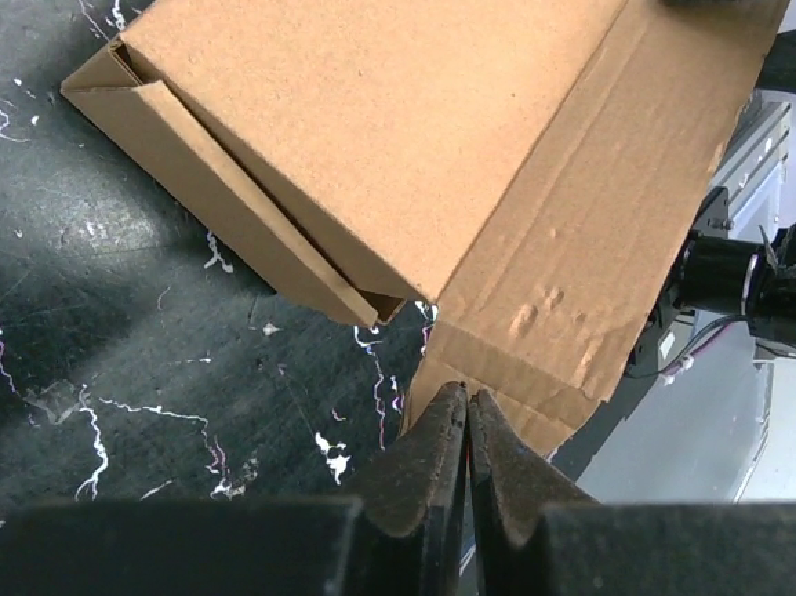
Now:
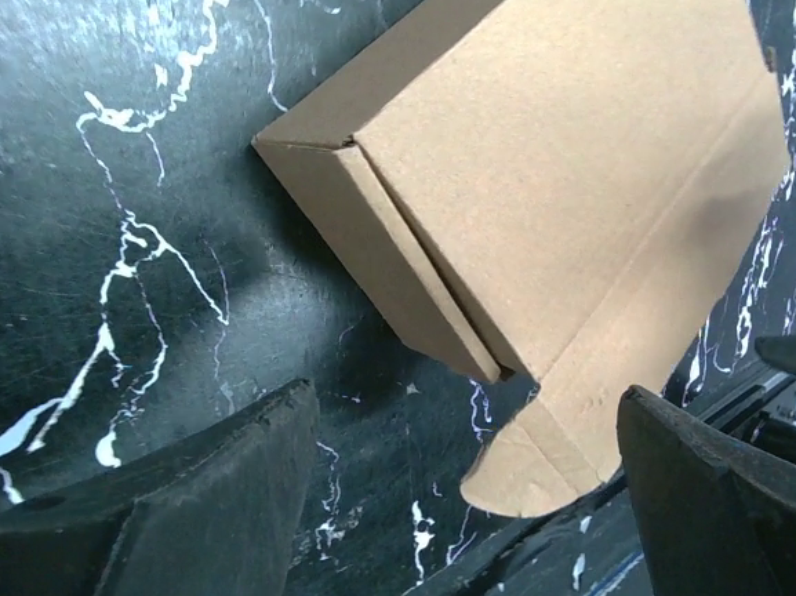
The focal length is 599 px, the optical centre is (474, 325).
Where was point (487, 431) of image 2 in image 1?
[378, 342]
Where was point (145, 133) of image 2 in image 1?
out of view
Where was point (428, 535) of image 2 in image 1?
[343, 459]
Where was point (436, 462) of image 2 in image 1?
[328, 390]
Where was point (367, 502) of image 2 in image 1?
[260, 452]
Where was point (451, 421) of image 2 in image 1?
[331, 345]
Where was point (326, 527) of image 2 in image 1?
[221, 489]
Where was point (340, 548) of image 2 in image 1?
[246, 501]
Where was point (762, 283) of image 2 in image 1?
hidden
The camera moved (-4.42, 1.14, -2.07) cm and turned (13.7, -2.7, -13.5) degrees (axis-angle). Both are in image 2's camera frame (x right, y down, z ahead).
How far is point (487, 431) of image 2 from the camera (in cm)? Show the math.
In image 1: (378, 342)
Lens distortion: small
With the camera's turn undone = (378, 342) rotated by (-13.7, 2.7, 13.5) degrees = (386, 467)
Parallax in x = 386 − 487 = -101 px
Pixels from centre = 386 − 474 = -88 px
Depth = (focal length × move right − pixels from centre × move ahead) / parallax = (599 × (-4.42) − (-88) × (-2.07)) / (-101) = (-2647.58 − 182.16) / (-101) = -2829.74 / (-101) = 28.0 cm
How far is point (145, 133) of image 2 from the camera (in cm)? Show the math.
In image 1: out of view, so can't triangulate
Depth ≈ 15.3 cm
